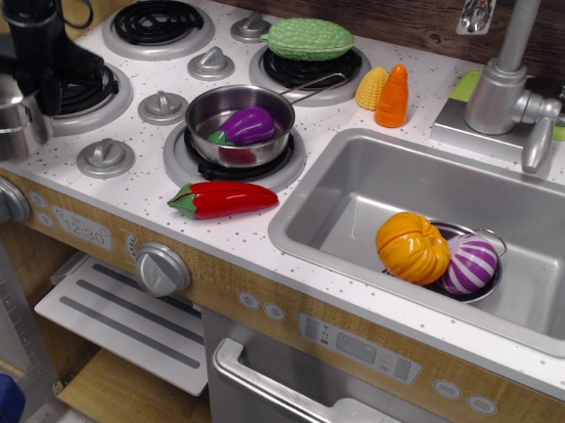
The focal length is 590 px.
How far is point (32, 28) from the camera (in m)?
0.433
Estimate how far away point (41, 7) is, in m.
0.426
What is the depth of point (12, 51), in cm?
47.6
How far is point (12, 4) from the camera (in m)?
0.425
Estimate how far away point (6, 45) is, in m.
0.478
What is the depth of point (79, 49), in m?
0.486
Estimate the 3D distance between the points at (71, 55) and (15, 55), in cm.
4.4
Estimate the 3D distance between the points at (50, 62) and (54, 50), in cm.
1.1
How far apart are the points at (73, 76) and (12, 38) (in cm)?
5.5
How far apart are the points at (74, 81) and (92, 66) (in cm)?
2.9
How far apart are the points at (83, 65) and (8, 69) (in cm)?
6.8
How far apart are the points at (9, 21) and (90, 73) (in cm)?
8.1
